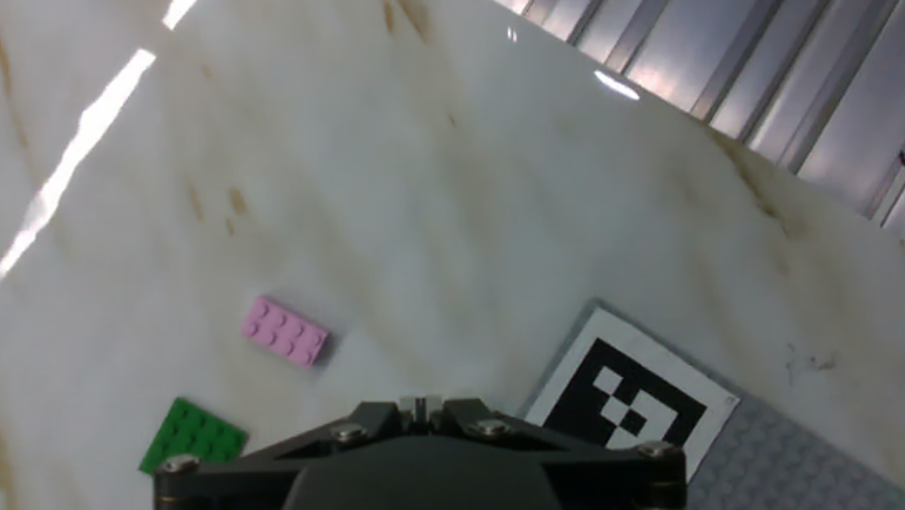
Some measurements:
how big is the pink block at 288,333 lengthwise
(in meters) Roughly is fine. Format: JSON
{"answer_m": 0.03}
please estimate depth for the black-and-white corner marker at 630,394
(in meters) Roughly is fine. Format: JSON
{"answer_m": 0.30}
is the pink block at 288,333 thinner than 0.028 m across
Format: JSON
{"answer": true}
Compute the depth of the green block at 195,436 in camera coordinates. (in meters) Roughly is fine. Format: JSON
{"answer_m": 0.30}
